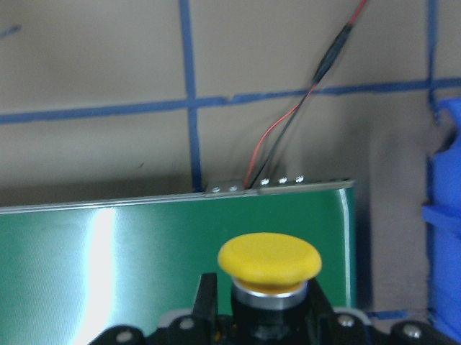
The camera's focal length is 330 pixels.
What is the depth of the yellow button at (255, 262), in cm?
13.9
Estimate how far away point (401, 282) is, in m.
0.355
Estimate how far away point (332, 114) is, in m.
0.333
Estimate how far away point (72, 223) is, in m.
0.277
